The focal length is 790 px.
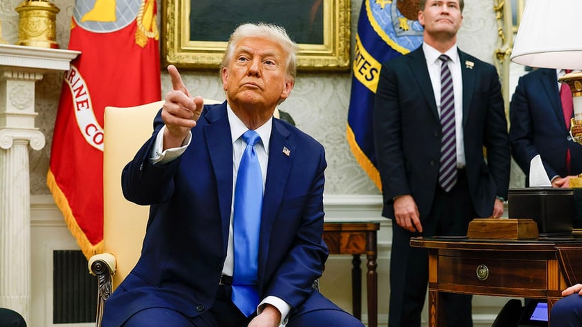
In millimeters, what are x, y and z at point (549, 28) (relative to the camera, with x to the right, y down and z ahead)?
(1016, -529, 3103)

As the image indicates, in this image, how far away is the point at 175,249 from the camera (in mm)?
2422

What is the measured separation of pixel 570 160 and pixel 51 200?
2.99m

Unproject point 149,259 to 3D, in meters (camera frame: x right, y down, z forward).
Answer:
(-0.44, 0.30, 2.44)

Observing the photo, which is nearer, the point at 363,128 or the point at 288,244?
the point at 288,244

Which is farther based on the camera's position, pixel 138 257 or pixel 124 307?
pixel 138 257

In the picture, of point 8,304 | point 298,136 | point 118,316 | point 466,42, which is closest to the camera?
point 118,316

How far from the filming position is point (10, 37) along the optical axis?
4.68 metres

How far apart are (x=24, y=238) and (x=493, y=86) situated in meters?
2.71

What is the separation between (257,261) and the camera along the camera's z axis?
2447 mm

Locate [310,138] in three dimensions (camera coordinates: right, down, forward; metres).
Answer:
(0.07, -0.09, 2.74)

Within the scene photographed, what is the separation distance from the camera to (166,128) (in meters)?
2.20

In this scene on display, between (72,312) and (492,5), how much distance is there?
3301mm

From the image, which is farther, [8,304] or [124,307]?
[8,304]

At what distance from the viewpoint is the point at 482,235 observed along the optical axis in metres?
2.87

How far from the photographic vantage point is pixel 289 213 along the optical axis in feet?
8.25

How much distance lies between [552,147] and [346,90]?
1403 millimetres

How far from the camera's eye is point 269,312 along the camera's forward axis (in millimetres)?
2330

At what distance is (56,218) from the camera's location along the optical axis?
476 centimetres

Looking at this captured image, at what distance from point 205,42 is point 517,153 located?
1.99 m

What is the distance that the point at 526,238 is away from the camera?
2788mm

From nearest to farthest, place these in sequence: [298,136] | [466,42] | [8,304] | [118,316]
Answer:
1. [118,316]
2. [298,136]
3. [8,304]
4. [466,42]

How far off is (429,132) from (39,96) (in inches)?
92.2
